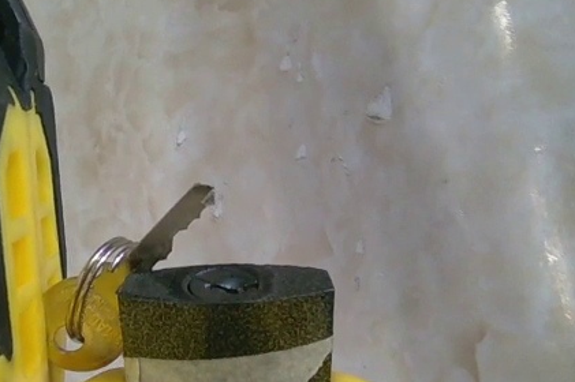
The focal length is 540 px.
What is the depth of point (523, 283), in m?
0.198
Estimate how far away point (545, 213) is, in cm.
19.6
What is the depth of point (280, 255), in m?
0.259
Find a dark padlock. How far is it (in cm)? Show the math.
Location: (226, 341)
Edge pixels: (125, 360), (329, 355)
Size in the image = √((329 - 125)² + (360 - 355)²) = 204 px
Real size ≈ 3.1 cm
Depth = focal length · real size / size in the image = 540 · 3.1 / 204 = 8.2 cm
